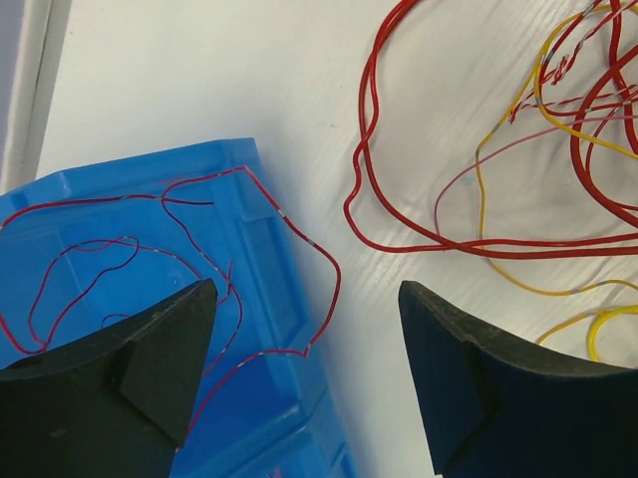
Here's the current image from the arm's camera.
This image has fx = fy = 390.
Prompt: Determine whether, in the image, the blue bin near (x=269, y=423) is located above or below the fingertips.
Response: Below

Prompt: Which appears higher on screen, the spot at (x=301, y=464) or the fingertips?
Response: The fingertips

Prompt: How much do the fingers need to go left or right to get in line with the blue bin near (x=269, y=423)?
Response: Left 0.8 in

